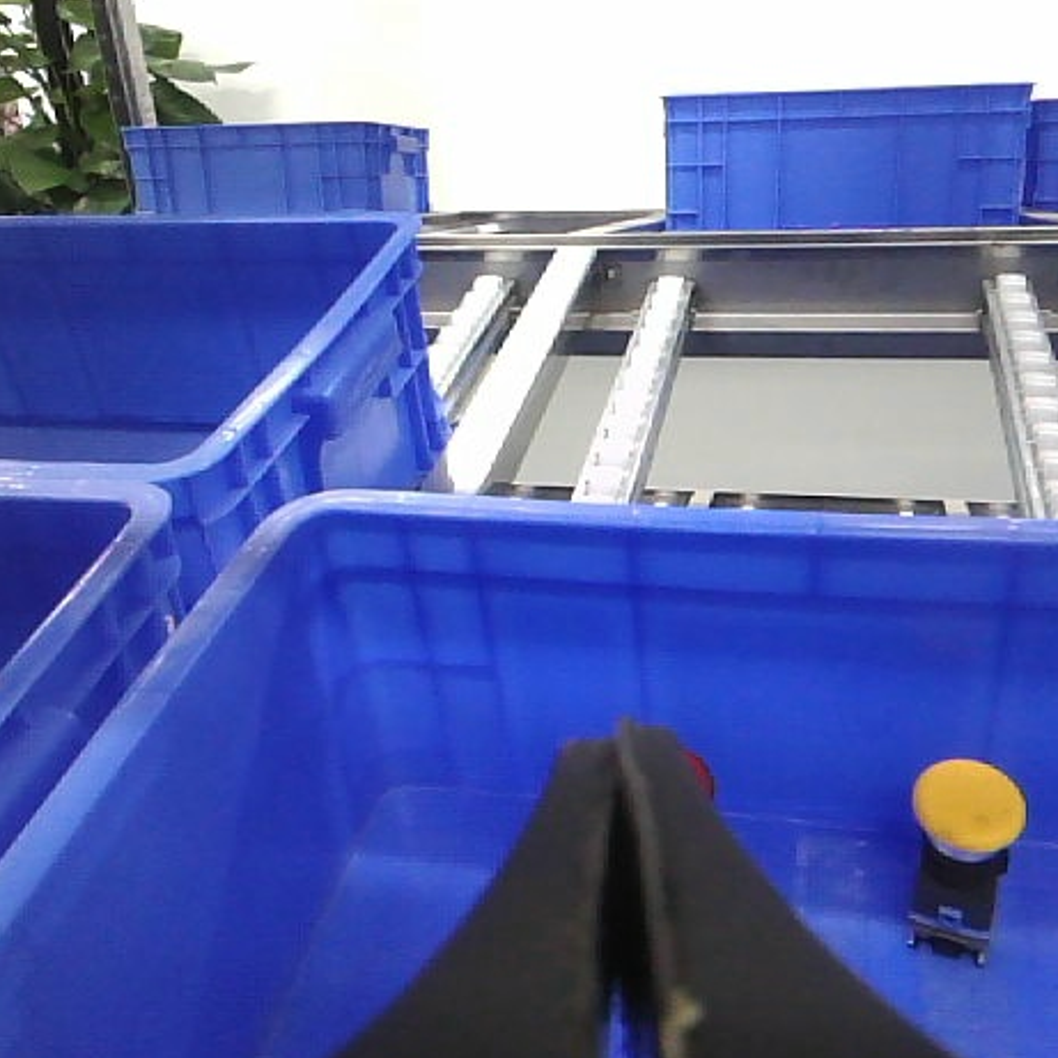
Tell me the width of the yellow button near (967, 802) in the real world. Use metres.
approx. 0.038 m

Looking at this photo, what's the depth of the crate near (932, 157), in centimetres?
approx. 137.0 cm

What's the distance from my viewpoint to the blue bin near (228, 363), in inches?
approx. 32.2 in

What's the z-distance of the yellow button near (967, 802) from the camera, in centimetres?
approx. 40.8 cm

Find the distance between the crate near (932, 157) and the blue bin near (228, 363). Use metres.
approx. 0.925 m

